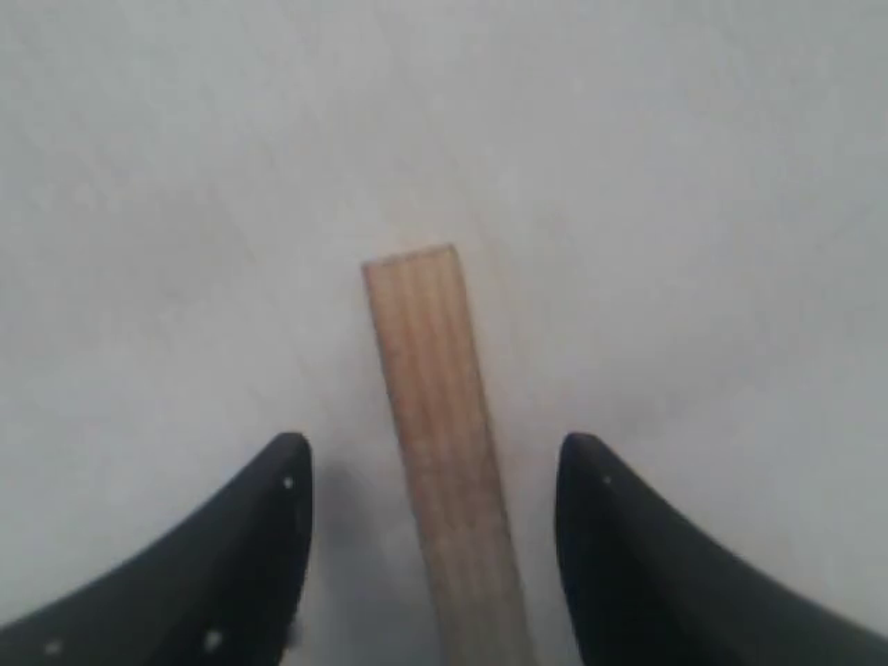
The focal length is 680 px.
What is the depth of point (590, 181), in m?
0.128
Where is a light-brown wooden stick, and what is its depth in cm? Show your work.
Position in the image: (418, 290)
Edge pixels: (407, 472), (494, 454)
Size in pixels = sqrt((494 - 407)^2 + (472 - 454)^2) = 89 px
Physical size ≈ 1.8 cm
Depth = focal length * physical size / size in pixels = 680 * 1.8 / 89 = 13.8 cm
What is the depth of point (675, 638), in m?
0.068
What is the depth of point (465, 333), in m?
0.132
